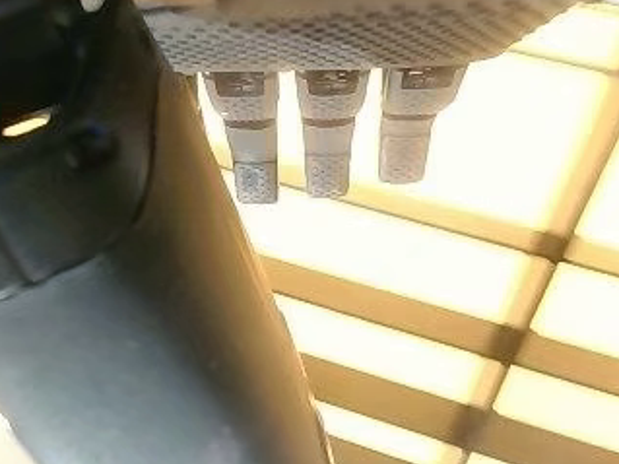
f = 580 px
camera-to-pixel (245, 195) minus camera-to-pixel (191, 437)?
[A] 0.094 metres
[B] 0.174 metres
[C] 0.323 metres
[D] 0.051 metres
A
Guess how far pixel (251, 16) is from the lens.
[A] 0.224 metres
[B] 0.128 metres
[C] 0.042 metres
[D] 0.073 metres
D
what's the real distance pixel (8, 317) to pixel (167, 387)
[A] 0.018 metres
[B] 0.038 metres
A
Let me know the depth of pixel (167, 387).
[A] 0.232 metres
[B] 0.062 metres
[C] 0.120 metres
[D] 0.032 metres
B
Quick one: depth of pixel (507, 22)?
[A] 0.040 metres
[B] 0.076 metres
B
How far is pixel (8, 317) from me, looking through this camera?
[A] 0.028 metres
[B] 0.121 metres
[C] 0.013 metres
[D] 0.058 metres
D
